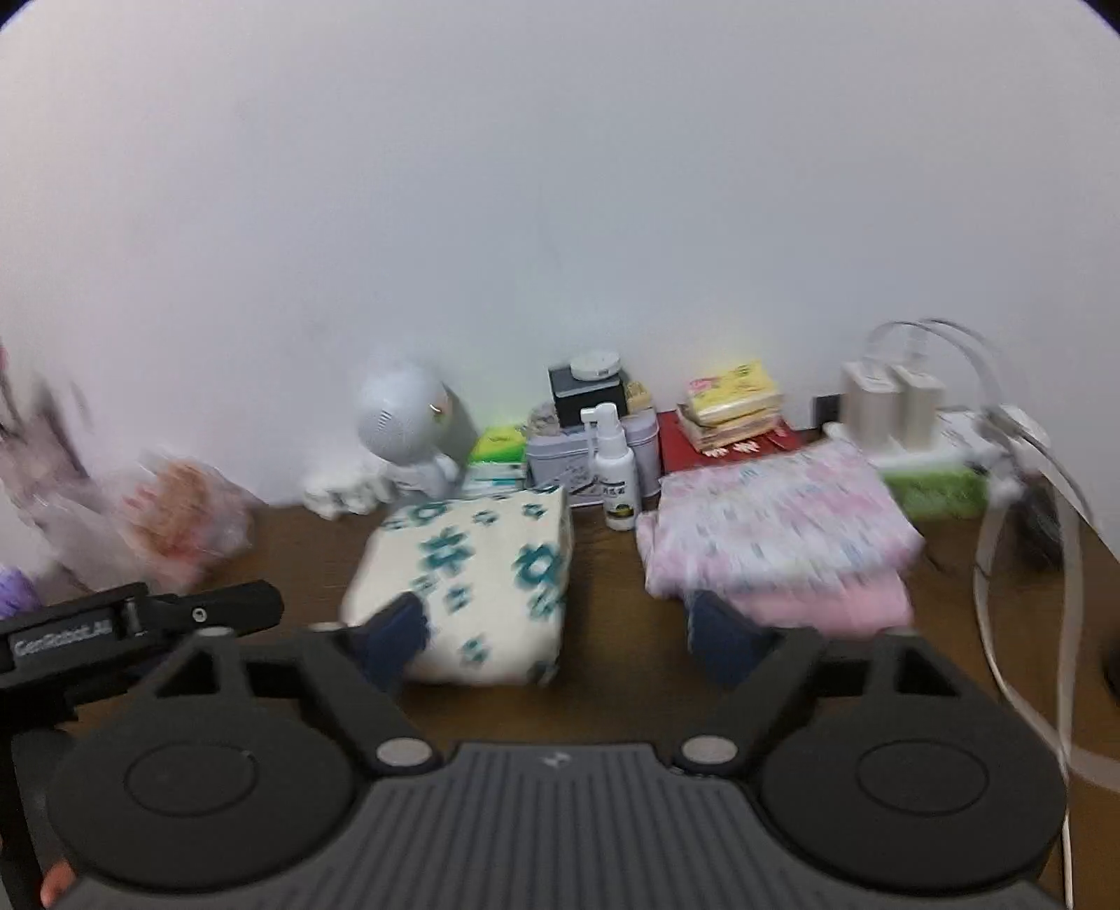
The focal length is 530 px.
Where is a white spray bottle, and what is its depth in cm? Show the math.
Location: (608, 453)
Endpoints: (593, 473), (635, 461)
Apparent size = √((635 - 593)² + (473 - 461)²) = 44 px
Actual size ≈ 2.5 cm
Distance from the camera = focal length × actual size / apparent size = 530 × 2.5 / 44 = 30.1 cm
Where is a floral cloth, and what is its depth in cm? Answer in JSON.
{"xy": [488, 630], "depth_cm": 22.8}
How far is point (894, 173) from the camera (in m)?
0.28
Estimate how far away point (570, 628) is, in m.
0.29
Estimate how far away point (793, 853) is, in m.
0.04
